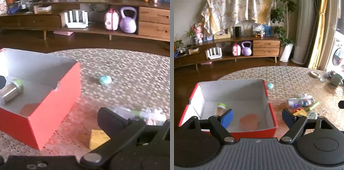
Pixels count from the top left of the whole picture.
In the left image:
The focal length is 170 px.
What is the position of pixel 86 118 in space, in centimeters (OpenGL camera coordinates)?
(0.7, -8.2, -41.7)

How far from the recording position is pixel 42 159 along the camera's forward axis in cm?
5.6

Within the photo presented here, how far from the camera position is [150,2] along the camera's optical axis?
154.5 cm

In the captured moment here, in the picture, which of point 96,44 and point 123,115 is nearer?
point 123,115

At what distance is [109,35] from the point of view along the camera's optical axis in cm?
203.2

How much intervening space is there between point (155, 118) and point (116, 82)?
188mm

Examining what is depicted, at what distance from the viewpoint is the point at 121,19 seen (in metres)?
1.642

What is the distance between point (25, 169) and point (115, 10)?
1849 mm

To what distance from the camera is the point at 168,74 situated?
553 mm

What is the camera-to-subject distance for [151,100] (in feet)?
1.508

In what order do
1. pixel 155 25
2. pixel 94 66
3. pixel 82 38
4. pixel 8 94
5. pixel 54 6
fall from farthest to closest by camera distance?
pixel 82 38, pixel 54 6, pixel 155 25, pixel 94 66, pixel 8 94

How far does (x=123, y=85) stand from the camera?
20.38 inches

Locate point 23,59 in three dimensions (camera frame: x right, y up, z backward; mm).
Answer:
(-186, 78, -495)

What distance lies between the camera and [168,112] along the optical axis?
42.0 centimetres

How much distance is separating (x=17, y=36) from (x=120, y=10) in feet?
4.696

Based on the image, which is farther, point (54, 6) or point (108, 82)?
point (54, 6)

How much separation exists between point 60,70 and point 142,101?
0.244 meters
